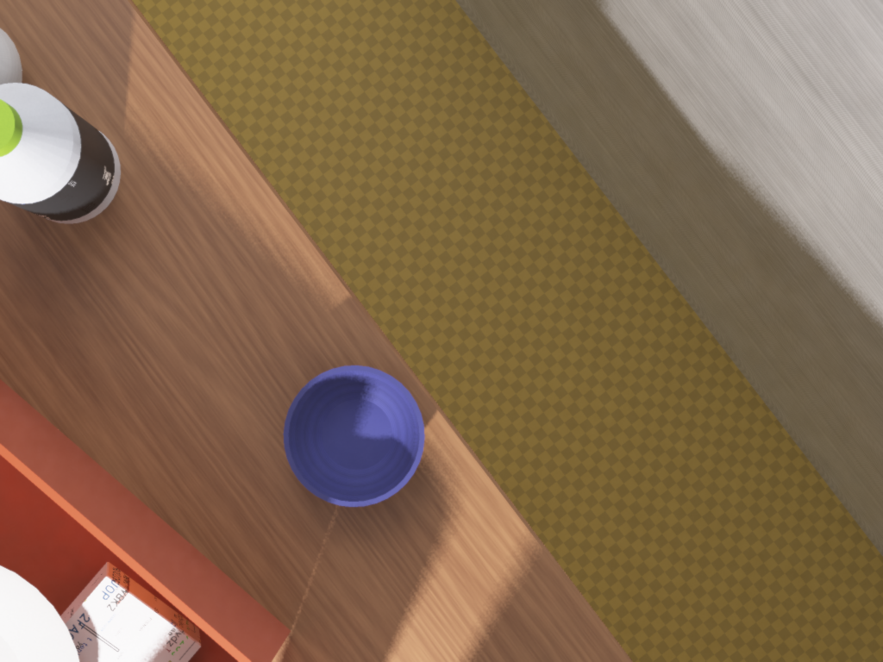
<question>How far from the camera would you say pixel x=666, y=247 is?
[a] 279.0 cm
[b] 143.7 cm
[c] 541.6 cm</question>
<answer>[b] 143.7 cm</answer>
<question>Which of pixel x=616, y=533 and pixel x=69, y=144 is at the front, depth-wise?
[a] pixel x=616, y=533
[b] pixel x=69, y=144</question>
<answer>[b] pixel x=69, y=144</answer>
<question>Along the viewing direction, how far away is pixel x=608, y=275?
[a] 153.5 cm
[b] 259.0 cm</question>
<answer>[a] 153.5 cm</answer>
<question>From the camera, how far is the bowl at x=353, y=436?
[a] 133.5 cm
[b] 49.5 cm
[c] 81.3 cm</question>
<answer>[c] 81.3 cm</answer>
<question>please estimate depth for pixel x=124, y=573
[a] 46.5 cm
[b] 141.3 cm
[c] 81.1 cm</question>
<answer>[c] 81.1 cm</answer>
